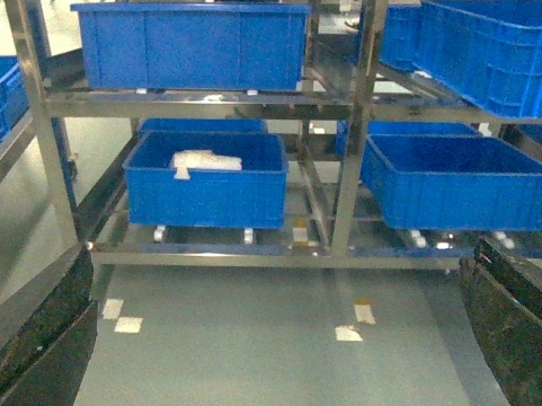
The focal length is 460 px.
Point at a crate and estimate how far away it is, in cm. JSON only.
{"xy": [246, 197], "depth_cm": 117.0}
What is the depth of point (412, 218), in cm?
121.0
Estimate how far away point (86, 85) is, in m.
0.99
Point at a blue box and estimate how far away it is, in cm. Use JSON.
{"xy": [478, 196], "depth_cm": 117.6}
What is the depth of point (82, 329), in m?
0.10
